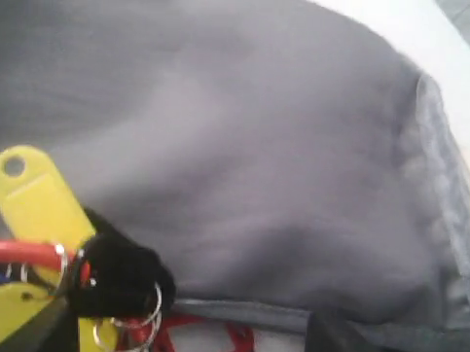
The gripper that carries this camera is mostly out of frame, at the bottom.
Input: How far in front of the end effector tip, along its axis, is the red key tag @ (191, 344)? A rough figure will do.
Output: About 6 centimeters
